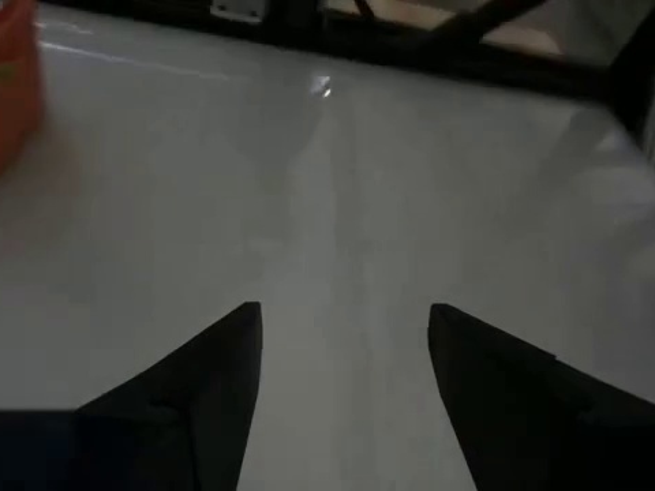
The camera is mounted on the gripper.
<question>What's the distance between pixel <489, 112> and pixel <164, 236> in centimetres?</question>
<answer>roughly 33.6 cm</answer>
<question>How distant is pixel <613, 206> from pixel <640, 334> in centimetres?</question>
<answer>roughly 12.9 cm</answer>
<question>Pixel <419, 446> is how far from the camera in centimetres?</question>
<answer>roughly 22.9 cm</answer>
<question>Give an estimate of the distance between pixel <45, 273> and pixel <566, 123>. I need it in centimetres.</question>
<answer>roughly 47.9 cm</answer>
